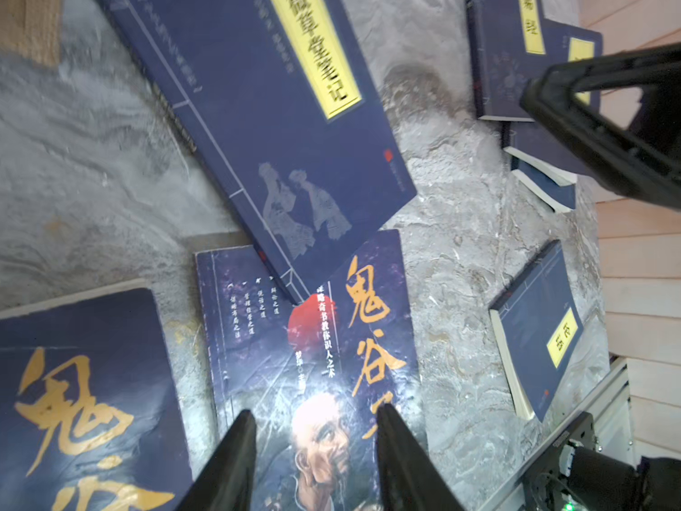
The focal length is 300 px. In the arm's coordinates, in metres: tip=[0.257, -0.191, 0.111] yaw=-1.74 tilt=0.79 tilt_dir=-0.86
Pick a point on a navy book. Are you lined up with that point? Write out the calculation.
Navy book: at (242, 43)
Going straight down, the gripper lands at: (237, 362)
Gap right in the picture ~ -0.005 m
Gap up in the picture ~ 0.162 m
Picture right, in the arm's axes = (cos(yaw), sin(yaw)) = (cos(-1.74), sin(-1.74)) = (-0.168, -0.986)
Picture up, in the arm's axes = (-sin(yaw), cos(yaw)) = (0.986, -0.168)
Move = gap right * picture right + gap up * picture up = -0.005 * (-0.168, -0.986) + 0.162 * (0.986, -0.168) = (0.161, -0.022) m
New position = tip + move = (0.257, -0.191) + (0.161, -0.022) = (0.418, -0.213) m
Length of the move = sqrt(0.161**2 + (-0.022)**2) = 0.162 m
Lined up (within 0.02 m)? 0.162 >= 0.02, so no
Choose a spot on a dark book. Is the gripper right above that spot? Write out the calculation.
Dark book: at (311, 365)
Going straight down, the gripper lands at: (237, 362)
Gap right in the picture ~ 0.045 m
Gap up in the picture ~ -0.008 m
Picture right, in the arm's axes = (cos(yaw), sin(yaw)) = (cos(-1.74), sin(-1.74)) = (-0.168, -0.986)
Picture up, in the arm's axes = (-sin(yaw), cos(yaw)) = (0.986, -0.168)
Move = gap right * picture right + gap up * picture up = 0.045 * (-0.168, -0.986) + (-0.008) * (0.986, -0.168) = (-0.015, -0.043) m
New position = tip + move = (0.257, -0.191) + (-0.015, -0.043) = (0.242, -0.234) m
Length of the move = sqrt((-0.015)**2 + (-0.043)**2) = 0.046 m
Lined up (within 0.02 m)? 0.046 >= 0.02, so no
